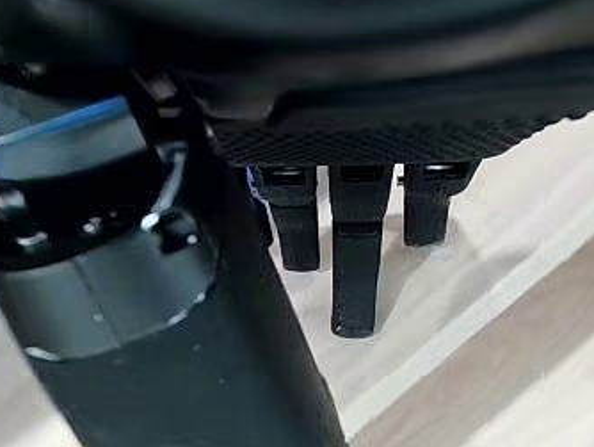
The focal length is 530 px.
Operator: What depth would a depth sensor at the camera report for the surface at x=456, y=91, in cm? A rough figure will do.
Robot: around 6 cm
Operator: depth from camera for the surface at x=288, y=107
Answer in cm. A rough figure will do.
Robot: around 6 cm
Operator: i need the depth for the surface at x=306, y=93
Answer in cm. A rough figure will do.
Robot: around 6 cm
